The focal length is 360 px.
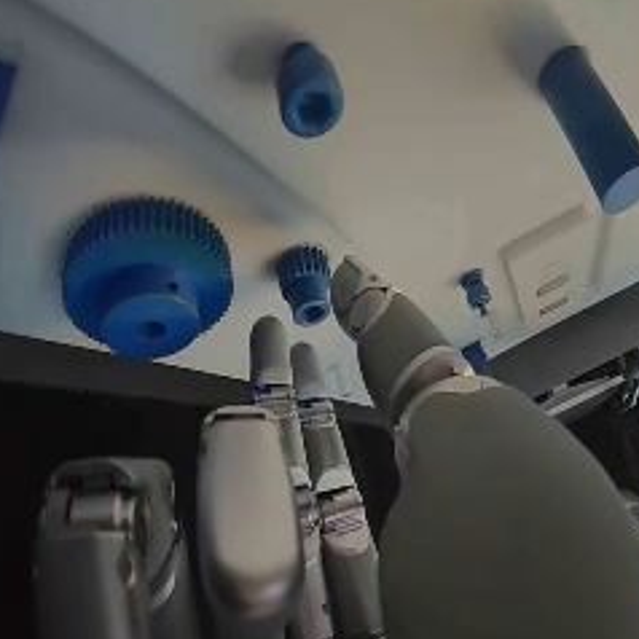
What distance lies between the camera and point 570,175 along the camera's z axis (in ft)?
0.440

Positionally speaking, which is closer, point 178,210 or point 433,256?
point 178,210

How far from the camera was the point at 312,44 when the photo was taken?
0.082 meters

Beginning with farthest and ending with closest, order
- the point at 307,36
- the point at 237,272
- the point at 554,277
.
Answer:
1. the point at 554,277
2. the point at 237,272
3. the point at 307,36

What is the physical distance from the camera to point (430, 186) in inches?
5.18

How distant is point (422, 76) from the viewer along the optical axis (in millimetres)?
92

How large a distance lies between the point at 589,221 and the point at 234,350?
0.652 feet

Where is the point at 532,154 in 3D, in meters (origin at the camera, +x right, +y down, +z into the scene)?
(0.077, -0.055, 0.121)

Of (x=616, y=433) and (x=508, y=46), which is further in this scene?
(x=616, y=433)

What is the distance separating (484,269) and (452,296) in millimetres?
25

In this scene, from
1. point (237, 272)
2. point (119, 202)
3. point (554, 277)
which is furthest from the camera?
point (554, 277)

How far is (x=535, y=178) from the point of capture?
13.5cm

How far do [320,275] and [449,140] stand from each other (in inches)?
2.49

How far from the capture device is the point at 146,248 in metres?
0.109

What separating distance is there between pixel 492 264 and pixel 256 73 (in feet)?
0.503

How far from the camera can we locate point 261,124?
0.096 metres

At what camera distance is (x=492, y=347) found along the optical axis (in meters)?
0.304

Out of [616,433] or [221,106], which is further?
[616,433]

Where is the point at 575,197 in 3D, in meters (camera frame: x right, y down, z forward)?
(0.120, -0.056, 0.148)

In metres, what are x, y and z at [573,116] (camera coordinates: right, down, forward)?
(0.063, -0.048, 0.078)

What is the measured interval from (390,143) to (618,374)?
169.1 centimetres

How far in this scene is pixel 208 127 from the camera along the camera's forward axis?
9.8cm

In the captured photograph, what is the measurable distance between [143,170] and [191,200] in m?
0.018
